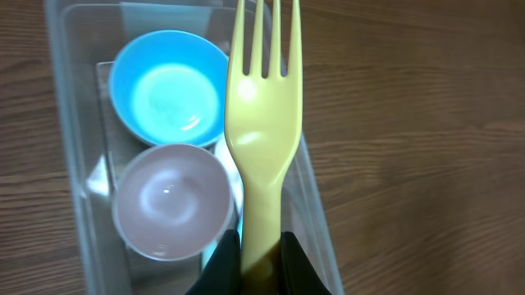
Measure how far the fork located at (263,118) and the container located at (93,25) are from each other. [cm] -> 22.4 centimetres.
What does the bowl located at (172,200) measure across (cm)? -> 7.5 centimetres.
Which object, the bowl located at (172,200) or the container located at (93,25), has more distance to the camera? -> The container.
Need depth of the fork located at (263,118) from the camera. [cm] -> 9.9 centimetres.
